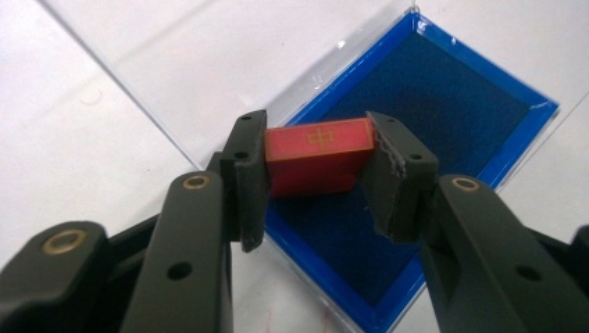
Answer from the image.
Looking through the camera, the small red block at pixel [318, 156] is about ten centimetres away.
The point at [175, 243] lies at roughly six centimetres from the camera.
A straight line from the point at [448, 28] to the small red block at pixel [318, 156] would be thirteen centimetres long.
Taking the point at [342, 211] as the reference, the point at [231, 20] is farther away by five centimetres.
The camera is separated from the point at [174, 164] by fourteen centimetres.
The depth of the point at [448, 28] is seventeen centimetres.
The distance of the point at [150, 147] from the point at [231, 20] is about nine centimetres.
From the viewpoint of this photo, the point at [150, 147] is fifteen centimetres away.
